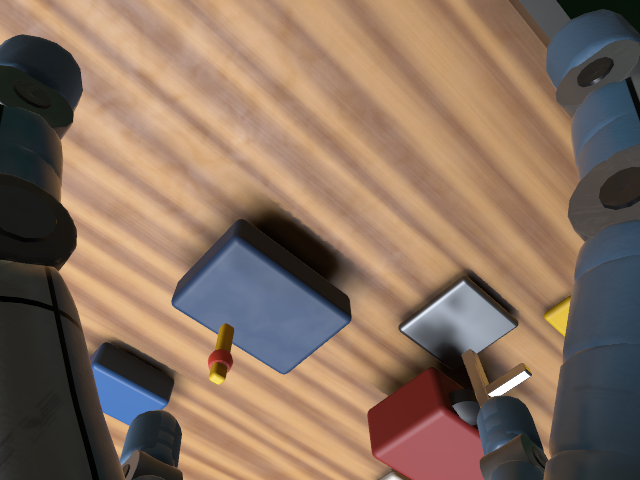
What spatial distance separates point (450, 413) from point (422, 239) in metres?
0.220

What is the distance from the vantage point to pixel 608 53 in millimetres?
80

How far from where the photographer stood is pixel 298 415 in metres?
0.806

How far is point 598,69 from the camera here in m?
0.079

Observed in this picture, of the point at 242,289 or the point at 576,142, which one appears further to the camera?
the point at 242,289

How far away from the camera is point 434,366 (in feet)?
2.480

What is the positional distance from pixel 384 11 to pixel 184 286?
1.191 ft

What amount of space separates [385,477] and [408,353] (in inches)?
11.12

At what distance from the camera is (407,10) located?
0.500 meters

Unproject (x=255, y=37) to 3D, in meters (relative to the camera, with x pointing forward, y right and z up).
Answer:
(0.510, -0.064, 0.202)

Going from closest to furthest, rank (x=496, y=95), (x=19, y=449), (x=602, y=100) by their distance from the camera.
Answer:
1. (x=19, y=449)
2. (x=602, y=100)
3. (x=496, y=95)

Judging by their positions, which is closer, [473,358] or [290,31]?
[290,31]

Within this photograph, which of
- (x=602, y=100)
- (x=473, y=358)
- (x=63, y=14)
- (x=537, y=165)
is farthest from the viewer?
(x=473, y=358)

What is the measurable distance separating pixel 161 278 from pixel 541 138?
49.1cm

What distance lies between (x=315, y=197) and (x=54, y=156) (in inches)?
20.94

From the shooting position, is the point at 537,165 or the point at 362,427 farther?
the point at 362,427

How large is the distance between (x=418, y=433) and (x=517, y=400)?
54.4 cm

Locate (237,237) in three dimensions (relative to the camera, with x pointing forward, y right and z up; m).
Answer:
(0.549, -0.089, 0.003)

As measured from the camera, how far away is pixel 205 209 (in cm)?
61.0

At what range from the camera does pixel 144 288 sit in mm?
669

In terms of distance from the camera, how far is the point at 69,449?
0.046 m

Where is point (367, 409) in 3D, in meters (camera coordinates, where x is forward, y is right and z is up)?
(0.802, 0.075, -0.266)

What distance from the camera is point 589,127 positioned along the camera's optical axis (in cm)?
7.3
